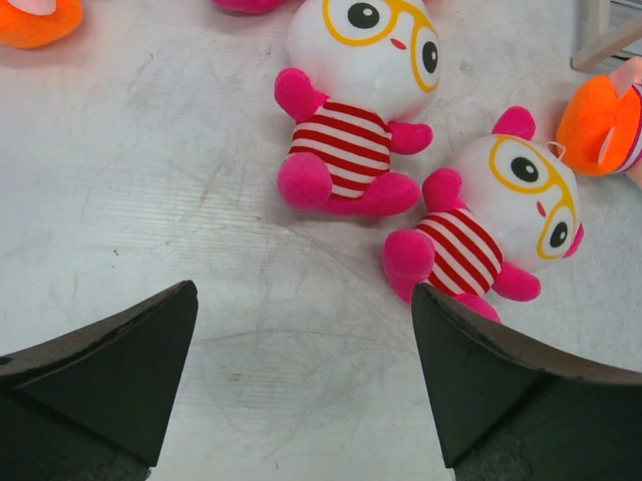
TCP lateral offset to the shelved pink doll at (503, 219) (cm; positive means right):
+14.3
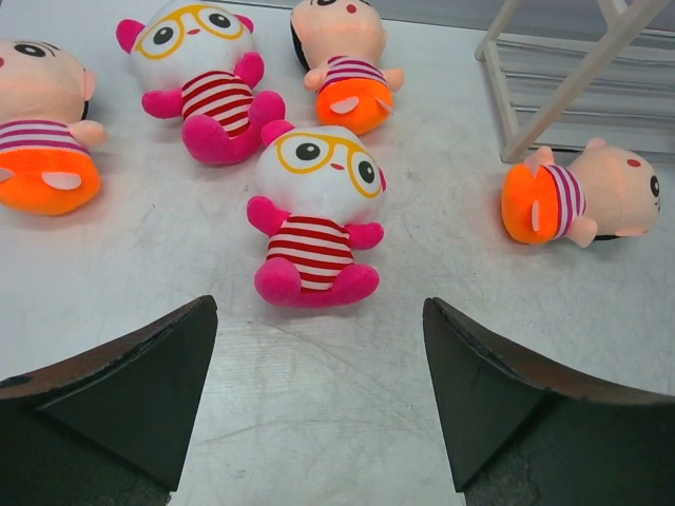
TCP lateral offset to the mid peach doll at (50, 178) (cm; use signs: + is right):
-24.3
